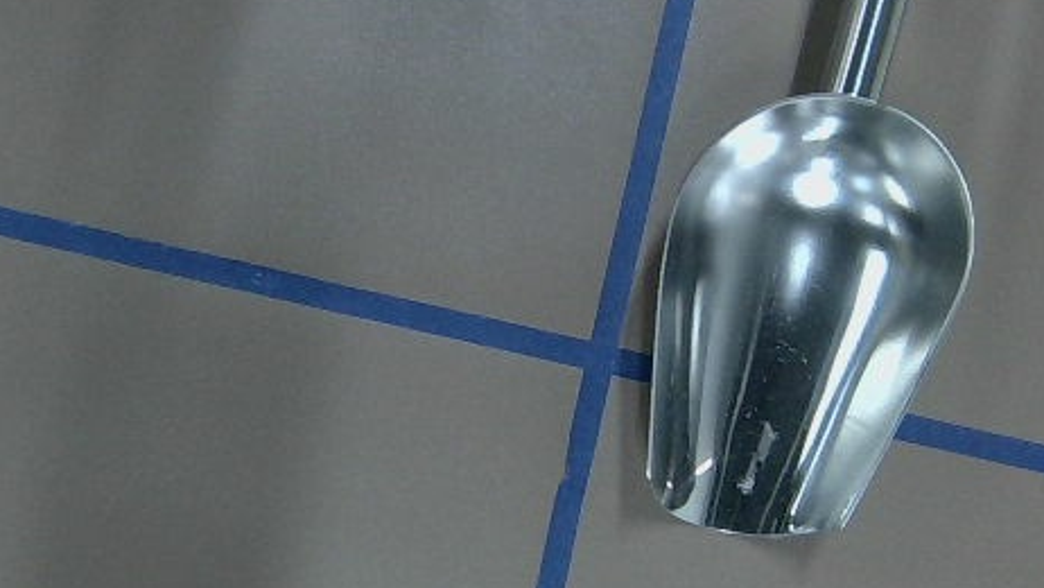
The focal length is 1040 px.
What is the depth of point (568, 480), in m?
0.363
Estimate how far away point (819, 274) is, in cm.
33.2
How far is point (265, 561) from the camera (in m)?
0.358
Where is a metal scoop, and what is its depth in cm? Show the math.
Pixel: (816, 249)
Edge pixels: (739, 124), (970, 238)
Span in pixels = √((970 − 739)² + (238 − 124)²) = 258 px
Real span ≈ 8.0 cm
Depth = focal length × real span ÷ span in pixels = 1040 × 8.0 ÷ 258 = 32.2 cm
